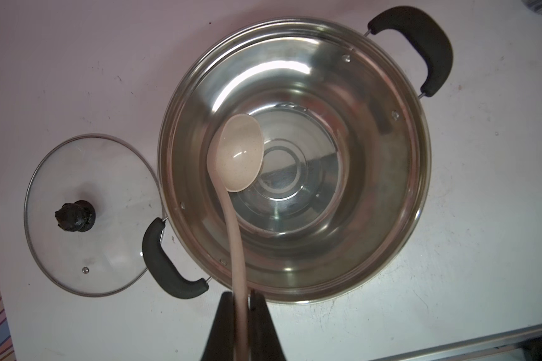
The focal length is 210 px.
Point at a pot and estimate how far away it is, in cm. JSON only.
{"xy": [328, 209], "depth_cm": 31.5}
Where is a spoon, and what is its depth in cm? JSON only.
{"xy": [235, 152], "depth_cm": 25.9}
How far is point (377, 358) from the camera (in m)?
0.31
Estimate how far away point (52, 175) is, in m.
0.36
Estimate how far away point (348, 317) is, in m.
0.31
